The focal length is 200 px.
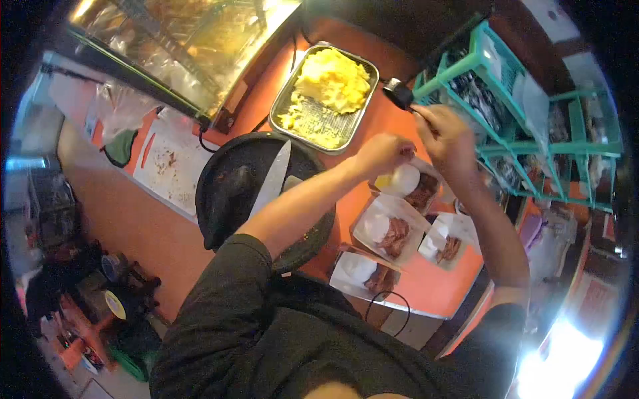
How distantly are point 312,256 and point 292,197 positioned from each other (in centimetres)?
23.0

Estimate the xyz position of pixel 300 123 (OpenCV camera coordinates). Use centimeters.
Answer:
(-4.4, -21.1, 50.7)

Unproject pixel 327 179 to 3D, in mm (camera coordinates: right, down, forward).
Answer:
(17, -40, 331)

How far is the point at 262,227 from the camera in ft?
0.98

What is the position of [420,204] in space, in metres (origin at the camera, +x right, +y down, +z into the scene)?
(0.292, 0.002, 0.525)

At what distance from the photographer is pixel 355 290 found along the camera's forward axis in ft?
1.79

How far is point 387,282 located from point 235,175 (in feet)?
1.59

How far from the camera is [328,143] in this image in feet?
1.68

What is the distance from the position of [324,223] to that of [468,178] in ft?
1.10

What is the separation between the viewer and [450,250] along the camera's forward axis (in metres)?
0.55

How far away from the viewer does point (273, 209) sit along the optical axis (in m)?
0.30

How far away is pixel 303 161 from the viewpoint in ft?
1.56

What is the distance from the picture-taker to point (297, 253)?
1.558ft

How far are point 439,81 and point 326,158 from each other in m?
0.34

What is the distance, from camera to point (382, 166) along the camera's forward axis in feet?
1.18

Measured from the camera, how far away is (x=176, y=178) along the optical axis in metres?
0.48
